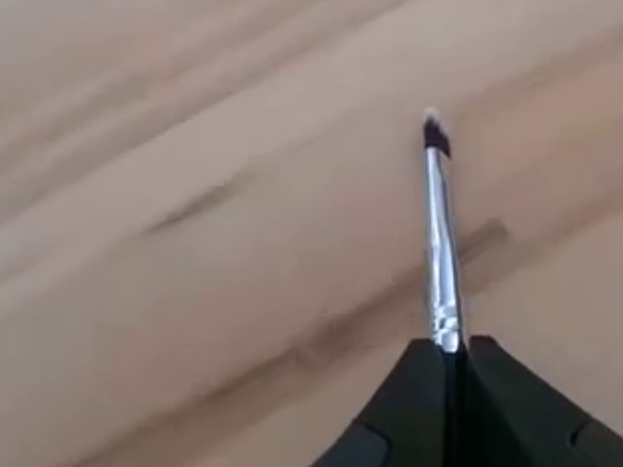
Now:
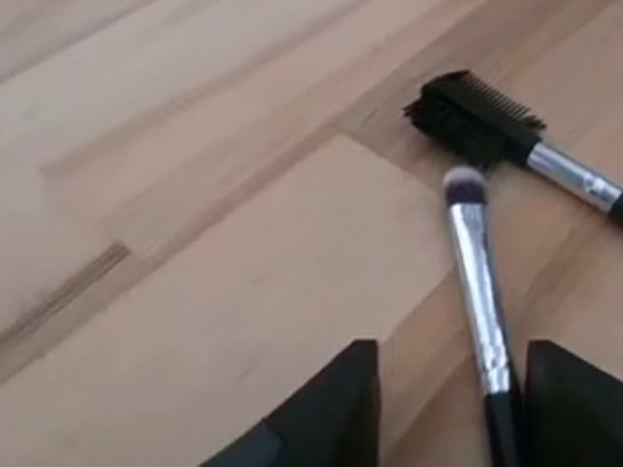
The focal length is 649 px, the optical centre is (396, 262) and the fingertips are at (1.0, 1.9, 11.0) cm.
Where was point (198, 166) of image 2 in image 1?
[577, 149]
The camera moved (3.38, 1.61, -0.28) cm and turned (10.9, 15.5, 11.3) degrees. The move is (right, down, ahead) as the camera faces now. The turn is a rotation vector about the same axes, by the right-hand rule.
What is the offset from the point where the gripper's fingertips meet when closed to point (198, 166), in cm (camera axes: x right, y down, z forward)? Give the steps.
Same point in image 1: (577, 149)
Lens distortion: small
Without the rotation = (577, 149) rotated by (-10.9, -15.5, -11.3) degrees = (384, 261)
Parallax in x = 384 - 198 = 186 px
Pixels from centre = 384 - 396 = -12 px
Depth = (focal length * move right - pixels from centre * move ahead) / parallax = (649 * 3.38 - (-12) * (-0.28)) / 186 = (2193.62 - 3.36) / 186 = 2190.26 / 186 = 11.8 cm
Right of the camera = (x - centre x) * depth / focal length = (198 - 396) * 11.8 / 649 = -3.6 cm
Down from the camera = (y - centre y) * depth / focal length = (166 - 262) * 11.8 / 649 = -1.7 cm
From the fingertips = (right, down, depth) - fingertips = (-3.6, -1.7, 11.8) - (1.0, 1.9, 11.0) = (-4.6, -3.6, 0.8) cm
Between the fingers? no
